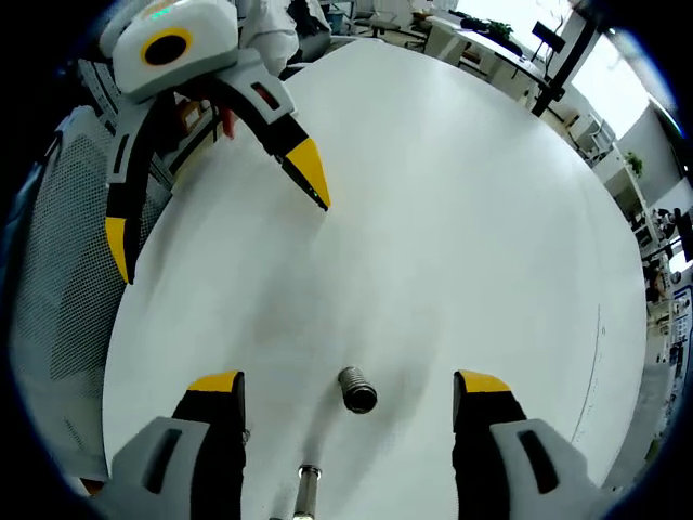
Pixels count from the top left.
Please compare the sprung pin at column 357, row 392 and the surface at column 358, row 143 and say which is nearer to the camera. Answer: The sprung pin at column 357, row 392
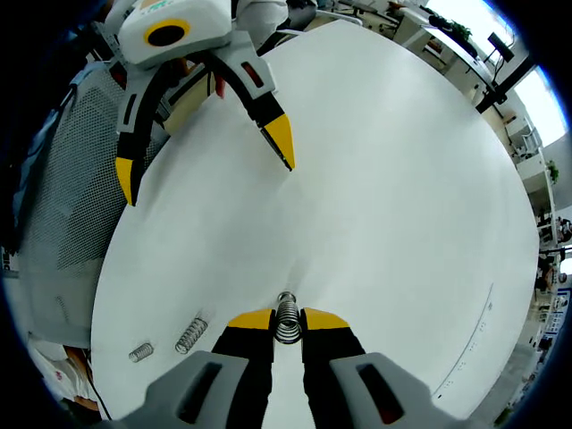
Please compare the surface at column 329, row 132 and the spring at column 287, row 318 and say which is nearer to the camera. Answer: The spring at column 287, row 318
